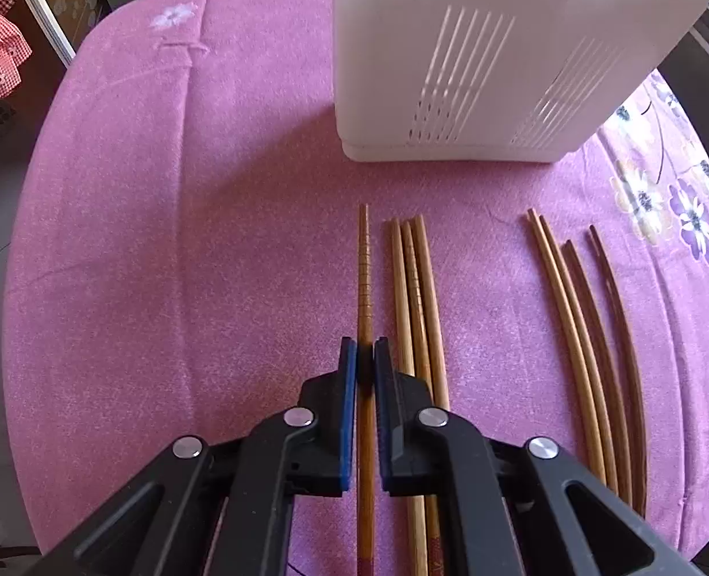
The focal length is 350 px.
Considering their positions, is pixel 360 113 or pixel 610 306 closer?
pixel 360 113

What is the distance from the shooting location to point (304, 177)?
6.51 inches

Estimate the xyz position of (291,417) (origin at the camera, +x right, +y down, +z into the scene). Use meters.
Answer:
(-0.015, 0.032, 0.082)

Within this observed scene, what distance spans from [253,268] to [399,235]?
68 millimetres

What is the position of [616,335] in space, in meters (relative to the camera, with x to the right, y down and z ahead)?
(0.142, 0.029, 0.154)

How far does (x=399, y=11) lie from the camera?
0.257 feet

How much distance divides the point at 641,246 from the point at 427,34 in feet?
0.609

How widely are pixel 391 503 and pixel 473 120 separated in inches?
6.67

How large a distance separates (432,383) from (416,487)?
76mm

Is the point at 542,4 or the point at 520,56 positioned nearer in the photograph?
the point at 542,4

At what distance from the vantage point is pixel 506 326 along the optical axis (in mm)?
153

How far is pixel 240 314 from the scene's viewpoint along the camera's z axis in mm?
149

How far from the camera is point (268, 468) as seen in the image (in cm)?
6.5

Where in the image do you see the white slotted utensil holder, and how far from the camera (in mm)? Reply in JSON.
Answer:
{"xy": [481, 57], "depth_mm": 96}

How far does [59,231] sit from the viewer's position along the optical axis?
0.153m

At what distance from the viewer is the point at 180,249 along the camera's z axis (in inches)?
6.07

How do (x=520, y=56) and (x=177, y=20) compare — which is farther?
(x=177, y=20)

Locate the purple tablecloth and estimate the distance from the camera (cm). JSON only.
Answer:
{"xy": [165, 230], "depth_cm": 15.6}

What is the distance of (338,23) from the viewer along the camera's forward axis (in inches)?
3.50
